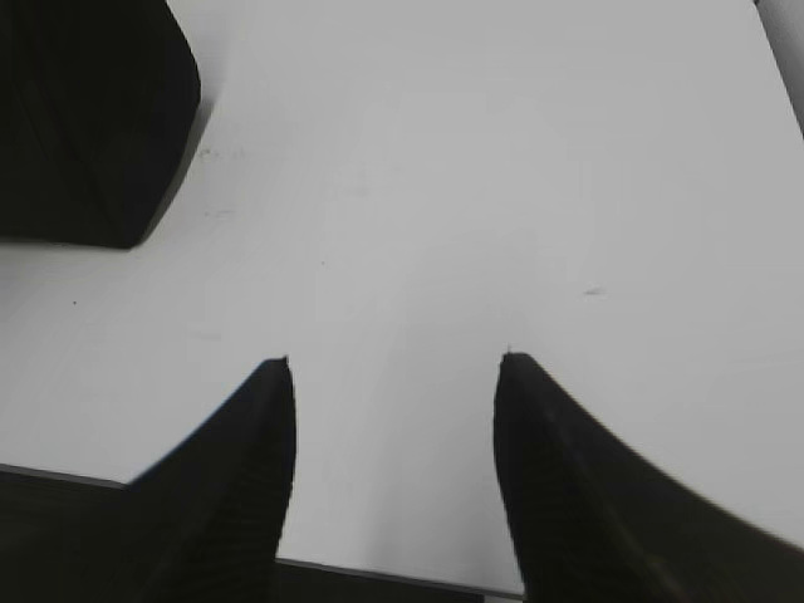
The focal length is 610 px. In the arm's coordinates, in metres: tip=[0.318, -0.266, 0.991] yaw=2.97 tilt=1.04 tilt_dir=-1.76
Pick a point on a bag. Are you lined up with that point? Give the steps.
Bag: pixel (88, 112)
Spot straight below the gripper: (381, 588)
Gap right in the picture ≈ -0.161 m
Gap up in the picture ≈ 0.221 m
Picture right, in the arm's axes = (cos(yaw), sin(yaw)) = (cos(2.97), sin(2.97)) = (-0.985, 0.171)
Picture up, in the arm's axes = (-sin(yaw), cos(yaw)) = (-0.171, -0.985)
Move = gap right × picture right + gap up × picture up = -0.161 × (-0.985, 0.171) + 0.221 × (-0.171, -0.985) = (0.121, -0.245) m
Target = tip + move = (0.318, -0.266) + (0.121, -0.245) = (0.439, -0.511) m
Distance to move = √(0.121² + (-0.245)²) = 0.273 m
Lined up (within 0.02 m)? 0.273 ≥ 0.02, so no
